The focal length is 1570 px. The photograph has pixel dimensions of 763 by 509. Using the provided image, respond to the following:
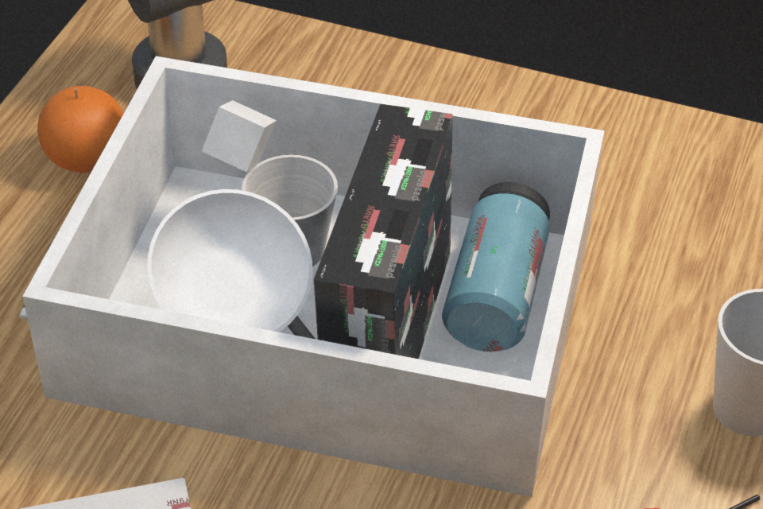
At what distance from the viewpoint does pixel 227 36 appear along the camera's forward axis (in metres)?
1.61

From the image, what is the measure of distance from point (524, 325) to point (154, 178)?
36.8 centimetres

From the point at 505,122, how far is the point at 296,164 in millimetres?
186

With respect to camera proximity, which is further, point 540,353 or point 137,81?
point 137,81

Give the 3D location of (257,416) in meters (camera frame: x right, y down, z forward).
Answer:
(-0.096, 0.126, 1.220)

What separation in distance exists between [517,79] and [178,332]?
53.8cm

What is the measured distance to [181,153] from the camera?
1.45 m

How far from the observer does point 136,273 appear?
1366 millimetres

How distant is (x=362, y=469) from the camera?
122.5 cm

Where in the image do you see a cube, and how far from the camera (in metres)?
(238, 136), 1.317 metres

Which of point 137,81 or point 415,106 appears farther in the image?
point 137,81

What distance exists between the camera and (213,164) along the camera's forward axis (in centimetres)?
144.9

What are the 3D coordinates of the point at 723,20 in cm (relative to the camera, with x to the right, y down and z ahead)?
(67.5, -46.2, 309.7)

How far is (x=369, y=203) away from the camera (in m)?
1.20

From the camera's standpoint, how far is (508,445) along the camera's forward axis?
3.842ft

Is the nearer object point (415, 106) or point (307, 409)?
point (307, 409)

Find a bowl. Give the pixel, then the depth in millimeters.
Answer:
(231, 261), 1285 millimeters

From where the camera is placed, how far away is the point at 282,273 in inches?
50.41

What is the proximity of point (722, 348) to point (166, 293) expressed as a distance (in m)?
0.44
